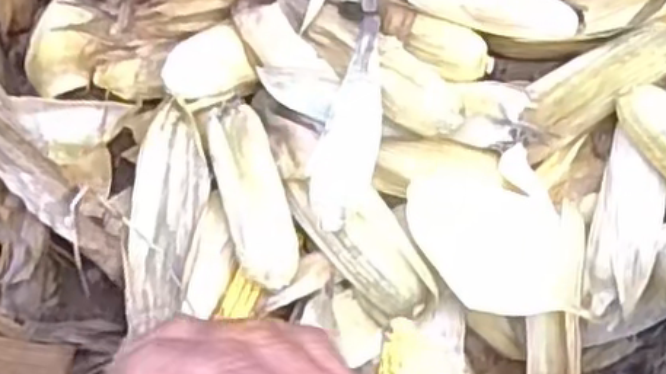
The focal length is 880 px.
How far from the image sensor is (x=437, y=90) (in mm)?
863

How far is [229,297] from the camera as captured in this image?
34.63 inches

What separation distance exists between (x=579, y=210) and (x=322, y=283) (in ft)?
0.903

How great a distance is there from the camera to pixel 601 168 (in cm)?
93.0

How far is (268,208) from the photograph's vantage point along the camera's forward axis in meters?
0.870

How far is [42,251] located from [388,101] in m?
0.366

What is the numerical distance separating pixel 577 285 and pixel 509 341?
0.295ft

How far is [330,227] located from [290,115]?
152 mm

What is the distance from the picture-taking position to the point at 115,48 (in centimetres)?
99.3

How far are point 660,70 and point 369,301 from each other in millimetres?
384

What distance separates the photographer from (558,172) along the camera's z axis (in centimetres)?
91.6

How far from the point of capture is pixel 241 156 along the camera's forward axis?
88.5 centimetres

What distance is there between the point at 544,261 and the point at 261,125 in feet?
1.019

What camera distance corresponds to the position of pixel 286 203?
0.879 meters

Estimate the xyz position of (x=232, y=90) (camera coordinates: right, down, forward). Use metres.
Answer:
(-0.106, -0.104, 0.951)

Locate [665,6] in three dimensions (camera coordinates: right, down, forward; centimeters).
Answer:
(33.9, -18.4, 86.8)

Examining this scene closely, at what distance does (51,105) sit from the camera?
957 mm

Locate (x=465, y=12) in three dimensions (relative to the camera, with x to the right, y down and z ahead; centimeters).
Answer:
(13.8, -18.2, 89.9)
